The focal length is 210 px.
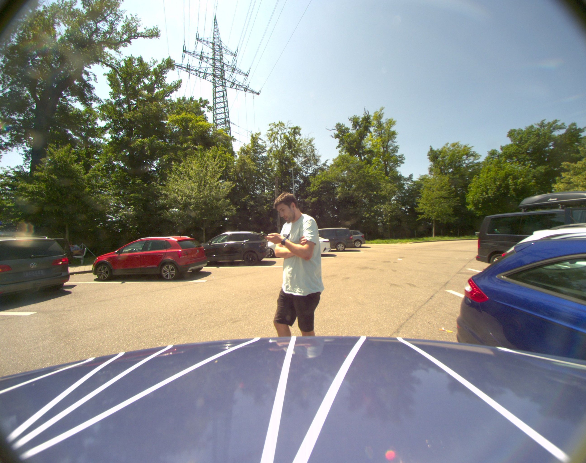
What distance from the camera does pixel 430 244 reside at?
63.0 feet

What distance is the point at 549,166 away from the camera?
4397 cm

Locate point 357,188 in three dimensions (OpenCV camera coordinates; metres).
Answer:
(9.57, -6.82, 31.22)

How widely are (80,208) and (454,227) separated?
155 ft

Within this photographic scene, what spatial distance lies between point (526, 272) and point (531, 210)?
691 centimetres

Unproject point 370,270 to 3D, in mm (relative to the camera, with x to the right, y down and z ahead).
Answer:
(3061, 1465, 8269)

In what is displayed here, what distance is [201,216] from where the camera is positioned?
16567 millimetres

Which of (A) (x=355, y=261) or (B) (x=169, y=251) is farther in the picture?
(A) (x=355, y=261)

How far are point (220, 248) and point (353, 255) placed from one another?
317 inches

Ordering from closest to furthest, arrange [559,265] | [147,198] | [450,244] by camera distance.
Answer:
[559,265], [450,244], [147,198]

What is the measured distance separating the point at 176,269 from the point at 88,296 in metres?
2.27

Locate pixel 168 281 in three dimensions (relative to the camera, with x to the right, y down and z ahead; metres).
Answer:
(-4.15, 1.56, 6.78)

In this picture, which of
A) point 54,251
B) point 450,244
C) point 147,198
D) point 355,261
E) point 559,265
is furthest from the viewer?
point 147,198

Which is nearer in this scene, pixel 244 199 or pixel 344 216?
pixel 244 199

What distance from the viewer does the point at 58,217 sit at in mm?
11601

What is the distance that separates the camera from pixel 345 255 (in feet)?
43.3

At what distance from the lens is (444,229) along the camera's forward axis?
118ft

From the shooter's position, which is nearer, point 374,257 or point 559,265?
point 559,265

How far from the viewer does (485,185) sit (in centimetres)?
2507

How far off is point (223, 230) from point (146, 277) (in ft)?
62.0

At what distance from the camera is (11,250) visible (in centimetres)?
496

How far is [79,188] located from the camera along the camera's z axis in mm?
11829

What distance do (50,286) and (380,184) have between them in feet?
110
